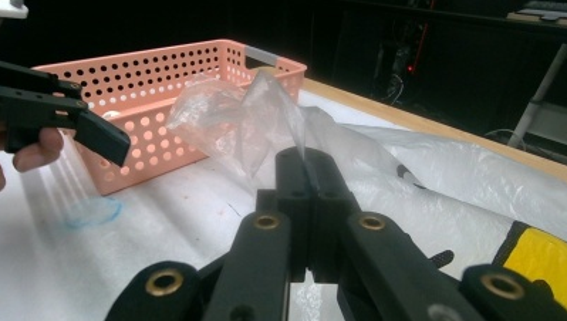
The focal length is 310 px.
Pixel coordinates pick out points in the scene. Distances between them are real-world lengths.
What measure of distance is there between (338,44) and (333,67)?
0.362 ft

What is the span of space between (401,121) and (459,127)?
4.644 ft

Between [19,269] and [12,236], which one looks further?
[12,236]

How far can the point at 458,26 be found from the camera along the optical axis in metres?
0.935

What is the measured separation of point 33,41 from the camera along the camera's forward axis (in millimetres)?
733

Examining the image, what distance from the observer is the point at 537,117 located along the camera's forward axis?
135.0 centimetres

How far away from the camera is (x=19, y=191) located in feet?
1.008

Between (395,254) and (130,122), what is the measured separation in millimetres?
283

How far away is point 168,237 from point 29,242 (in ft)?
0.381

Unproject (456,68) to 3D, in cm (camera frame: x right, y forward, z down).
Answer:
(90.3, 162.8, -47.8)

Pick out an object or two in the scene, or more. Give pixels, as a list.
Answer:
- plastic bag [260, 114]

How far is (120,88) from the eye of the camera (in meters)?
0.459

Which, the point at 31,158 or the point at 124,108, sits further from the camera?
the point at 124,108

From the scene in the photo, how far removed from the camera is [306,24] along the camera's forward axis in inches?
56.84

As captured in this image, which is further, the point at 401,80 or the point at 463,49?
the point at 401,80

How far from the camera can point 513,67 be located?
4.555ft

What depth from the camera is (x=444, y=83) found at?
1.708m

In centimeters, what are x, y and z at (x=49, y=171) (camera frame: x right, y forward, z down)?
(-26.2, 33.7, 1.2)
